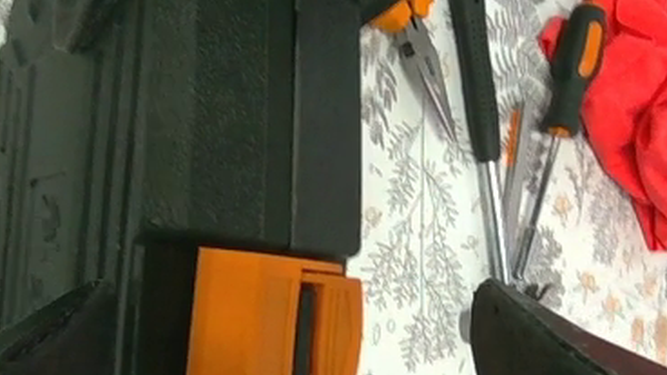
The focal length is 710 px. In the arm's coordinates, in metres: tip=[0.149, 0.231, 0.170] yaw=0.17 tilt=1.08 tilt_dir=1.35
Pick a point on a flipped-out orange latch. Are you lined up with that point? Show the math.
Flipped-out orange latch: at (274, 348)
Going straight down, the gripper lands at: (256, 294)
Gap right in the picture ≈ 0.007 m
Gap up in the picture ≈ -0.013 m
Picture right, in the arm's axes = (cos(yaw), sin(yaw)) = (cos(0.17), sin(0.17)) = (0.986, 0.169)
Picture up, in the arm's axes = (-sin(yaw), cos(yaw)) = (-0.169, 0.986)
Move = gap right × picture right + gap up × picture up = 0.007 × (0.986, 0.169) + (-0.013) × (-0.169, 0.986) = (0.009, -0.012) m
Target = tip + move = (0.149, 0.231) + (0.009, -0.012) = (0.158, 0.219) m
Length of the move = √(0.009² + (-0.012)²) = 0.015 m
Lined up (within 0.02 m)? 0.015 < 0.02, so yes
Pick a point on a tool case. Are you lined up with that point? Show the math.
Tool case: at (162, 145)
Going straight down, the gripper lands at: (256, 294)
Gap right in the picture ≈ -0.019 m
Gap up in the picture ≈ 0.033 m
Picture right, in the arm's axes = (cos(yaw), sin(yaw)) = (cos(0.17), sin(0.17)) = (0.986, 0.169)
Picture up, in the arm's axes = (-sin(yaw), cos(yaw)) = (-0.169, 0.986)
Move = gap right × picture right + gap up × picture up = -0.019 × (0.986, 0.169) + 0.033 × (-0.169, 0.986) = (-0.024, 0.029) m
Target = tip + move = (0.149, 0.231) + (-0.024, 0.029) = (0.125, 0.260) m
Length of the move = √((-0.024)² + 0.029²) = 0.038 m
Lined up (within 0.02 m)? 0.038 ≥ 0.02, so no
